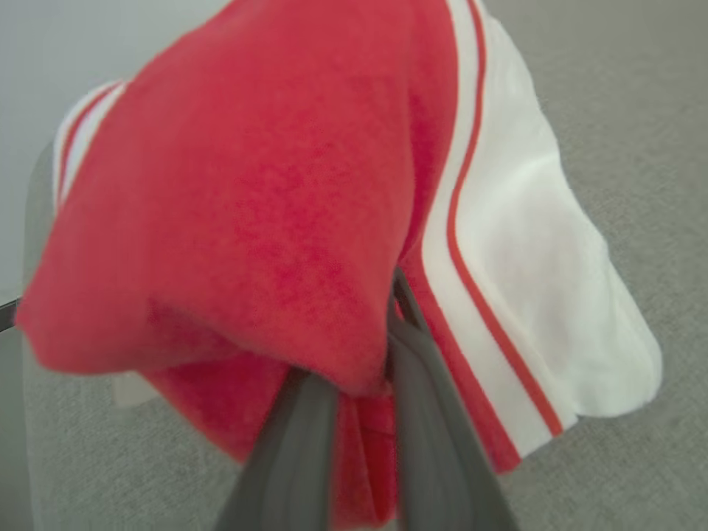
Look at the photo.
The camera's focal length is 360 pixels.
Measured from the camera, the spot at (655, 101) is 0.212 meters away.
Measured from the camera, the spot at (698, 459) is 0.126 meters away.
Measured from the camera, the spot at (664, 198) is 0.178 meters away.
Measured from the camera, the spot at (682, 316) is 0.150 meters away.
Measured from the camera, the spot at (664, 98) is 0.212 meters away.
